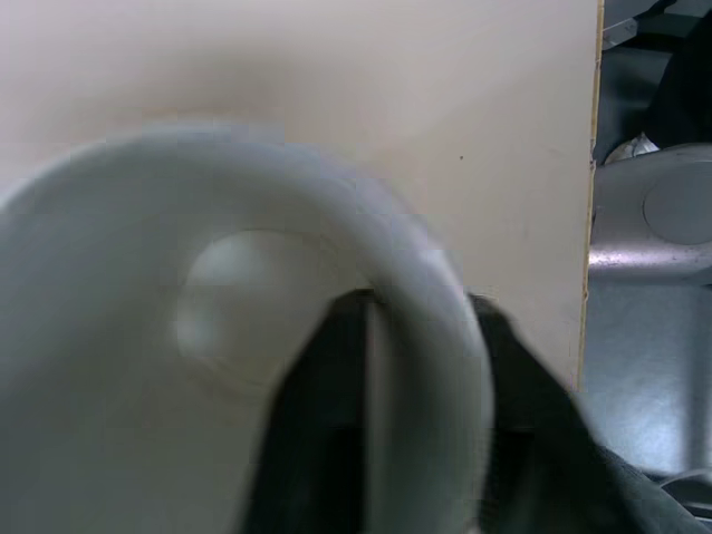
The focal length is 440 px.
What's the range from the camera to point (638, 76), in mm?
Around 844 millimetres.
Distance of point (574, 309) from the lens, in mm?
Somewhere near 151 millimetres.
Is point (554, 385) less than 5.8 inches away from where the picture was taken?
yes
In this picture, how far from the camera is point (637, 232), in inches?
Close to 11.5 inches.
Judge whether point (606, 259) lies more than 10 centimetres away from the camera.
yes
